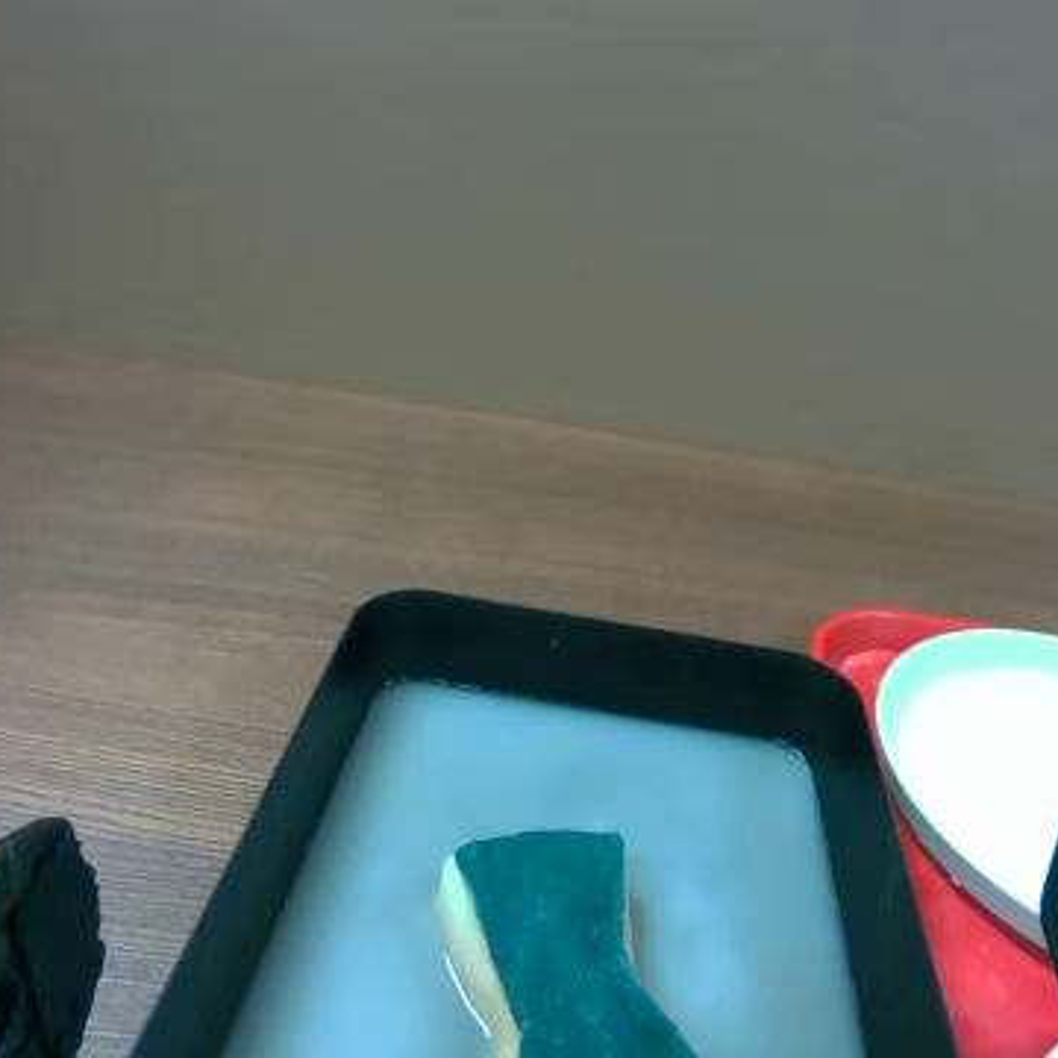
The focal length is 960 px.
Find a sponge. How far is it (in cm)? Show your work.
Pixel: (533, 897)
Edges: (461, 990), (628, 934)
Size in pixels = √((628 - 461)² + (990 - 934)²) = 176 px
Physical size ≈ 4.8 cm
Depth = focal length × physical size / size in pixels = 960 × 4.8 / 176 = 26.2 cm
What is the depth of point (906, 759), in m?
0.37
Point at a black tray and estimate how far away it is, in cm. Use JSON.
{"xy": [521, 650], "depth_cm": 36.7}
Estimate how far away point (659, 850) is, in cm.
31.9
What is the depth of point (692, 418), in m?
0.62
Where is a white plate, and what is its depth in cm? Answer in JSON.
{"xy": [1035, 730], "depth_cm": 40.2}
